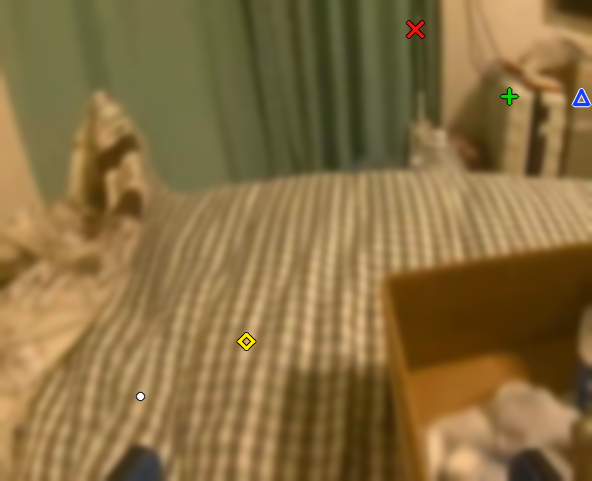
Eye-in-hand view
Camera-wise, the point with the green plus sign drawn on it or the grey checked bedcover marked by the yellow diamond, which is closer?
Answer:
The grey checked bedcover marked by the yellow diamond
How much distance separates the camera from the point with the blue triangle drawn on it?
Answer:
Approximately 147.6 centimeters
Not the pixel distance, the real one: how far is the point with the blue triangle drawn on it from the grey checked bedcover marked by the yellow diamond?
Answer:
Approximately 180.9 centimeters
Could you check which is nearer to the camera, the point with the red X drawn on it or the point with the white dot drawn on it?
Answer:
The point with the white dot drawn on it
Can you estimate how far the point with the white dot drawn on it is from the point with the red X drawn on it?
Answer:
Approximately 212.4 centimeters
